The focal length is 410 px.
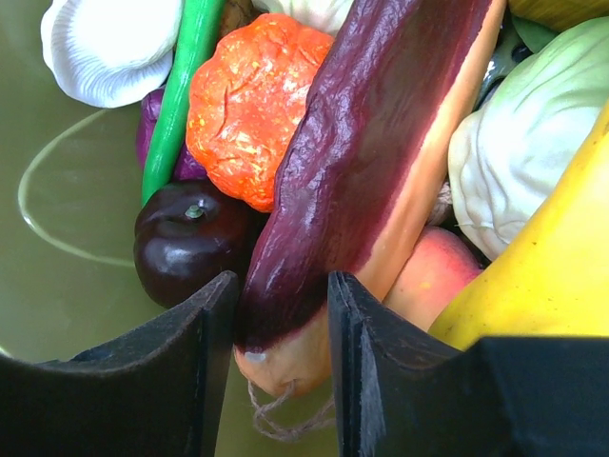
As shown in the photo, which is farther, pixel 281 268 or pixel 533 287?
pixel 281 268

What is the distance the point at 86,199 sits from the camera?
0.21 metres

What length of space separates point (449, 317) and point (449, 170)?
65mm

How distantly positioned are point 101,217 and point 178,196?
0.06 m

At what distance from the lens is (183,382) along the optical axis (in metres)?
0.08

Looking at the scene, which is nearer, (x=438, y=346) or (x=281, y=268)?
(x=438, y=346)

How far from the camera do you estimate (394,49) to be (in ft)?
0.40

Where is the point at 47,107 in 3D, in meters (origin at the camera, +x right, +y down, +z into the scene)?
(-0.118, -0.056, 0.188)

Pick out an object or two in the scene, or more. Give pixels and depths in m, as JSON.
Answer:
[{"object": "orange bumpy fruit", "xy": [248, 100], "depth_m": 0.160}, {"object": "dark purple plum", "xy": [187, 239], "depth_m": 0.176}, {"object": "pale cabbage", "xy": [529, 143], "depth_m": 0.127}]

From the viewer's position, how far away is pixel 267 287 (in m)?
0.14

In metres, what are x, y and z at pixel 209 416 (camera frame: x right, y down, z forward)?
(-0.025, 0.049, 0.106)

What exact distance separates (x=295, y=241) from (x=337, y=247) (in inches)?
0.69

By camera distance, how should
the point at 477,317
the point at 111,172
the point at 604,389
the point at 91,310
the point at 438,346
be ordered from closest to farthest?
the point at 604,389 → the point at 438,346 → the point at 477,317 → the point at 91,310 → the point at 111,172

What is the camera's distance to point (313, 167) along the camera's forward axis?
0.13 m

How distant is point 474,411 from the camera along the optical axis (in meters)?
0.04

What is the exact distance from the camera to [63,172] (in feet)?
0.66

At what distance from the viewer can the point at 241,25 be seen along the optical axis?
0.19 m

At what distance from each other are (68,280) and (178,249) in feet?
0.18
